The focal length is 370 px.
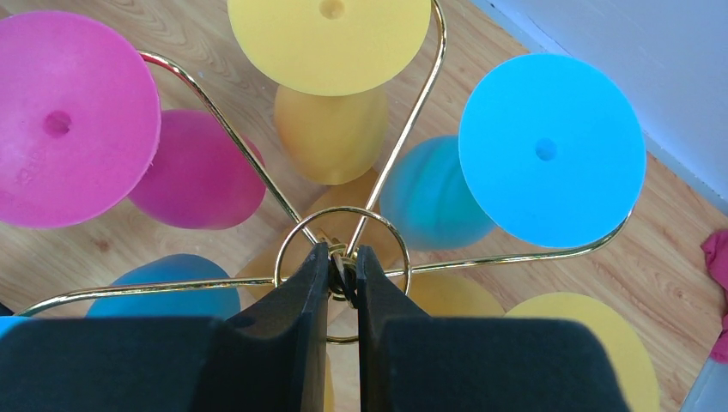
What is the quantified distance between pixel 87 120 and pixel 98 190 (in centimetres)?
2.5

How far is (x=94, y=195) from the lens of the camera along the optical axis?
127 millimetres

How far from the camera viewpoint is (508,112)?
0.14 meters

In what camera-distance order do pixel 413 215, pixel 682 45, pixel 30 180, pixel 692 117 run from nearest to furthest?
pixel 30 180, pixel 413 215, pixel 682 45, pixel 692 117

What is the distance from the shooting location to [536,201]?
141 millimetres

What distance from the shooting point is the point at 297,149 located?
240 millimetres

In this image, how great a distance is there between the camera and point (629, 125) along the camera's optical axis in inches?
5.58

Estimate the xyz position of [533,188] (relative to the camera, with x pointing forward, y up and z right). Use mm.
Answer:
(142, 6, 67)

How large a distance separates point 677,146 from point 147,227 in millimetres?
773

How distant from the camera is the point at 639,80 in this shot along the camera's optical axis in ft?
1.71

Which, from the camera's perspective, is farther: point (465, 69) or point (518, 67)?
point (465, 69)

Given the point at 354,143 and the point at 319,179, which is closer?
the point at 354,143

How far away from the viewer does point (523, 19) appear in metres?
0.56

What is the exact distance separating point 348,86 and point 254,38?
0.04 metres

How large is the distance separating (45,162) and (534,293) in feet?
1.77

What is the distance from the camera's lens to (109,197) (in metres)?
0.13

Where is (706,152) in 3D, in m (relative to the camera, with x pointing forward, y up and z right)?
(0.545, 0.077, 0.515)
